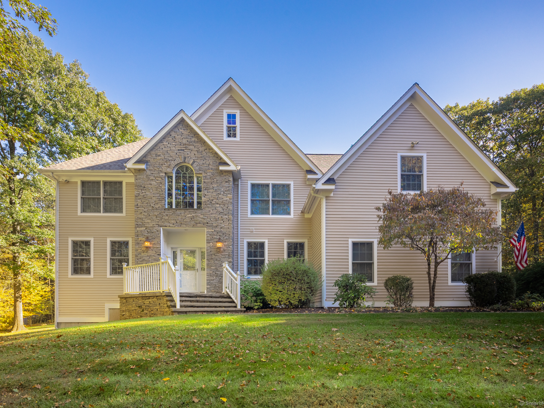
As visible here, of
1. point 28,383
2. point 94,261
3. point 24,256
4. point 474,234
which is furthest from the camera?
point 24,256

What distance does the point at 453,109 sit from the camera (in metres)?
27.6

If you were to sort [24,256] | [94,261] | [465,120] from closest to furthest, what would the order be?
1. [94,261]
2. [24,256]
3. [465,120]

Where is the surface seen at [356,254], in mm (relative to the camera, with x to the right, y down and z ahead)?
(3096, 1838, 12676)

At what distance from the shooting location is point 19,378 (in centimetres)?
515

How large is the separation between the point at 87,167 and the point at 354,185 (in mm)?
11182

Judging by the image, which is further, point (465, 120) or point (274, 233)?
point (465, 120)

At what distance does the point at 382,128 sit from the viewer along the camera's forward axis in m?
13.1

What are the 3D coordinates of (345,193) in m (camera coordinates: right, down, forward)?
(2.72, -0.40, 12.80)

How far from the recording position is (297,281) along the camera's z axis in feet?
38.2

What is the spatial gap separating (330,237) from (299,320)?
4481 millimetres

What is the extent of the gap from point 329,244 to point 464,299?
5.29 m

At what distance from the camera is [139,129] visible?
97.4ft

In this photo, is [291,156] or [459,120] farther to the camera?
[459,120]

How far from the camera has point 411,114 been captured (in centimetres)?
1323

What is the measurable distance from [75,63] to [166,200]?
1711 cm

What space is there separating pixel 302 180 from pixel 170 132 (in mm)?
5940

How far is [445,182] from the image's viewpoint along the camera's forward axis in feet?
42.7

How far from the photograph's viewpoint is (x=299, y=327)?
25.3ft

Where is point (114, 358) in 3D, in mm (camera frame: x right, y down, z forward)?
(-2569, 2519, 5740)

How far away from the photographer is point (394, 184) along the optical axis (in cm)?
1300

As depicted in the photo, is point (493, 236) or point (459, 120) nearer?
point (493, 236)

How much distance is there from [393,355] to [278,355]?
6.02ft
